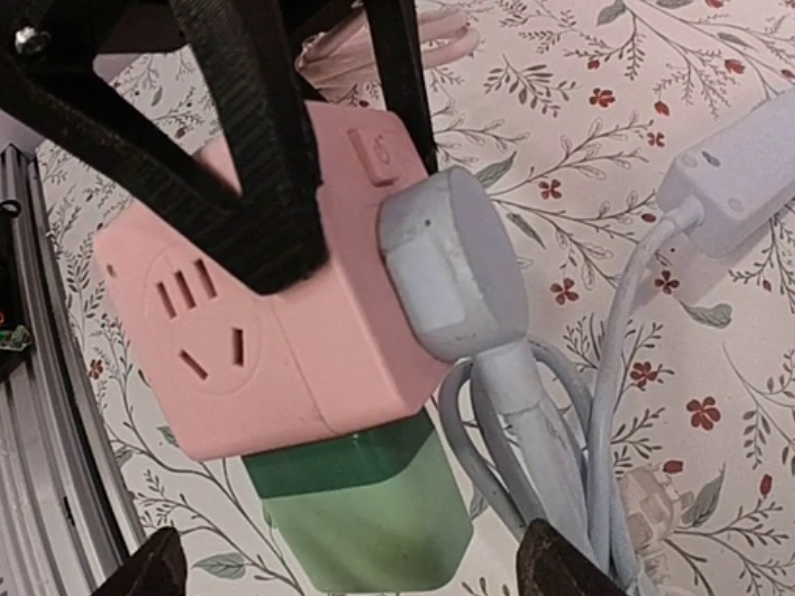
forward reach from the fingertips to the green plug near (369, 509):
0.011 m
